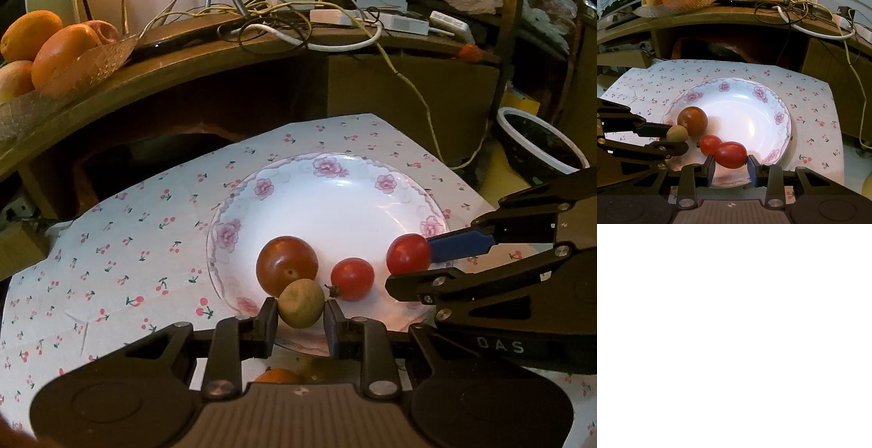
The oval red tomato near (731, 154) is how far from the flowered plate near (780, 108), in mm?

Around 115 millimetres

Point (612, 183) is how far from the small tomato near (710, 144), in mm?

Around 126 millimetres

Point (610, 161) is how far from point (722, 118), in mm?

Around 178 millimetres

Point (754, 179) is how far from point (856, 117), in mm?

Around 396 millimetres

Point (688, 123) is how far from point (817, 168), in mm?

Around 188 millimetres

Tell me the distance from the viewpoint to the small tomato near (710, 144). Measure in mm.

Around 181 millimetres

